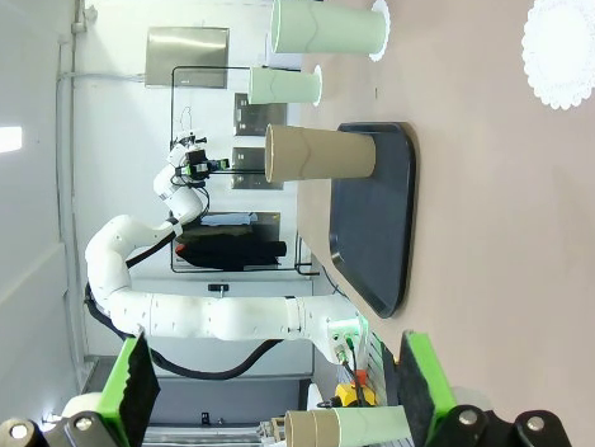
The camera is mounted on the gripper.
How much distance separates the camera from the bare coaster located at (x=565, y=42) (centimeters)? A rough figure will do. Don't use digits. twenty-eight centimetres
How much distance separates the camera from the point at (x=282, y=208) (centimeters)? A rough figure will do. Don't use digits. four hundred forty-eight centimetres
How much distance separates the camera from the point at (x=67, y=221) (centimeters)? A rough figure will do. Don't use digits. four hundred two centimetres
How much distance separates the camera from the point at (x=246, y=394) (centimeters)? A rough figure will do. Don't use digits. five hundred ten centimetres
